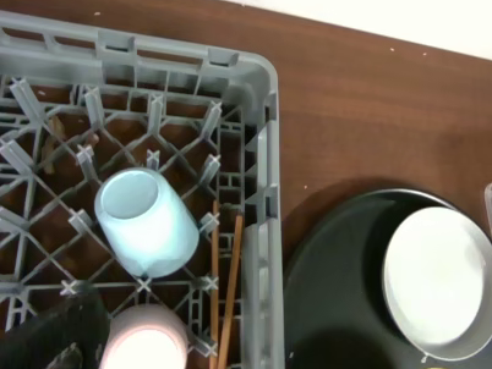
fingertips to the light blue cup: 237 mm.
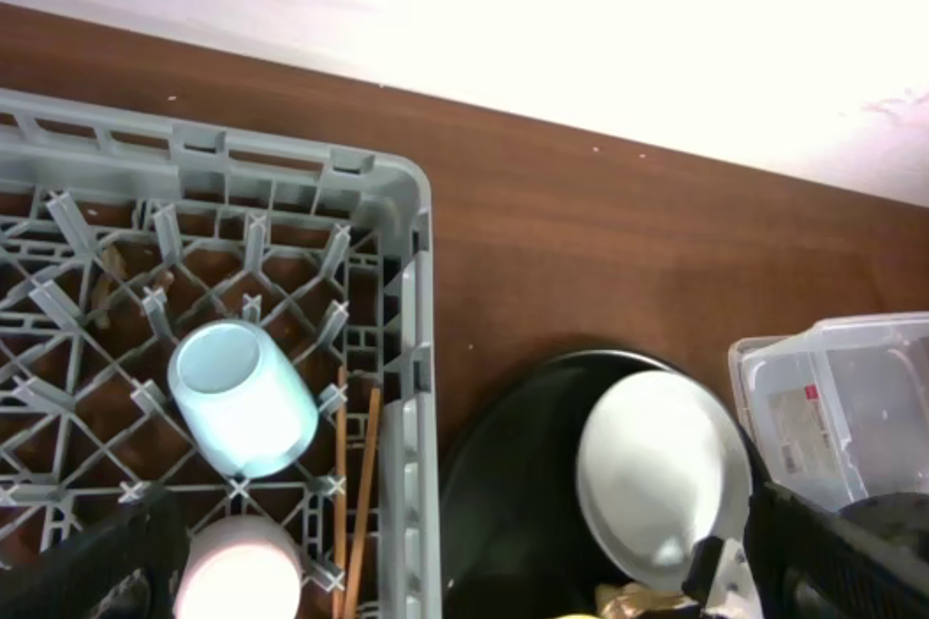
fingertips to the light blue cup: 239 mm.
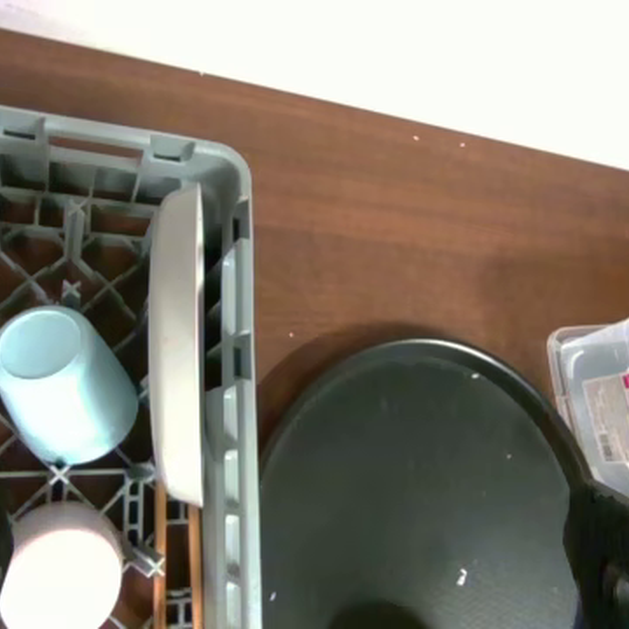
fingertips to the light blue cup: 240 mm.
